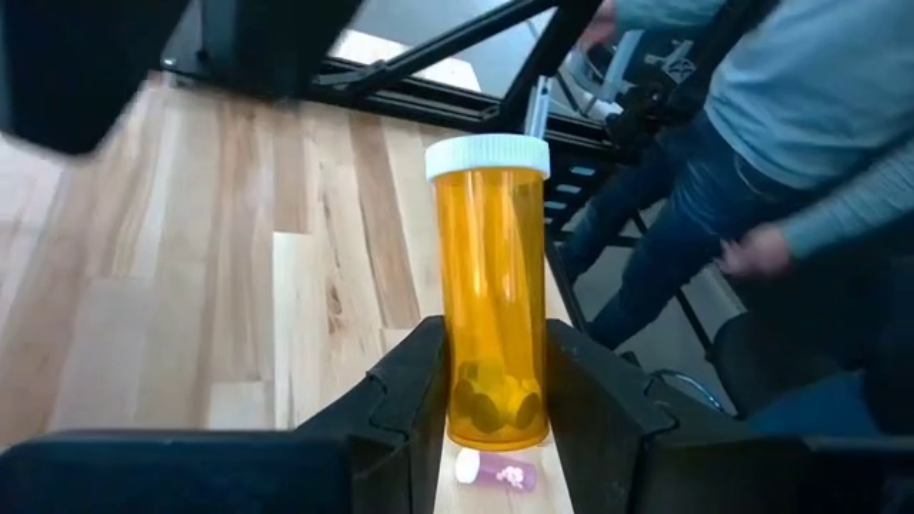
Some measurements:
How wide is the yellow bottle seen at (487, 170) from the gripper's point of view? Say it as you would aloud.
Two centimetres.
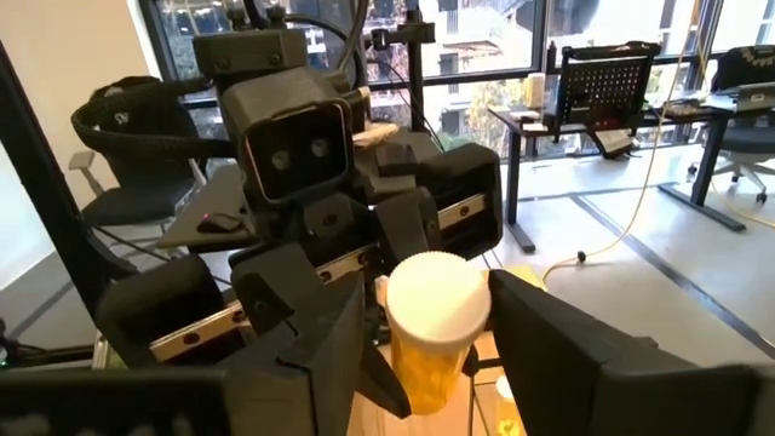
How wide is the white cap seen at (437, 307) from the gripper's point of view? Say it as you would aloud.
Three centimetres.
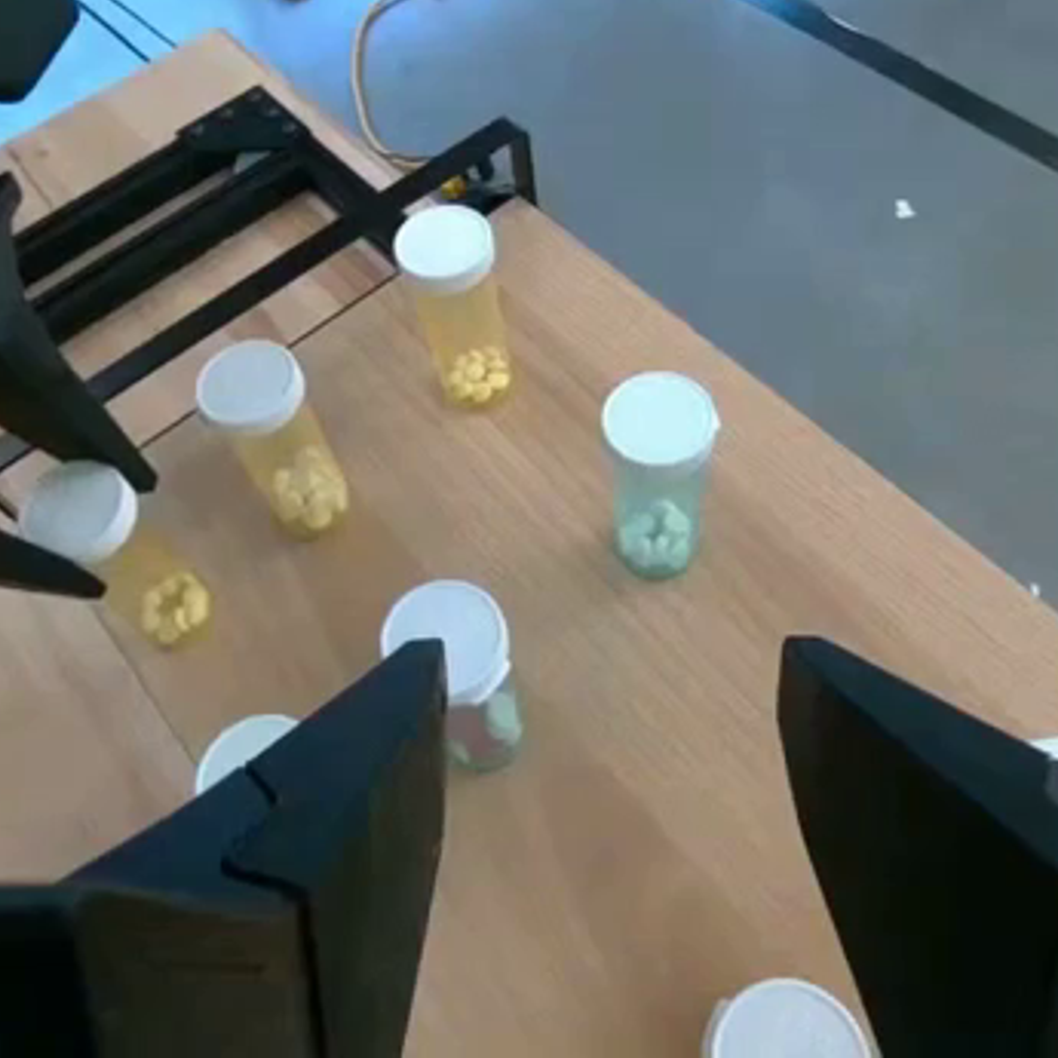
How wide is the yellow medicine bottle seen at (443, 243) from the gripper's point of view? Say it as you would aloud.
Two centimetres.
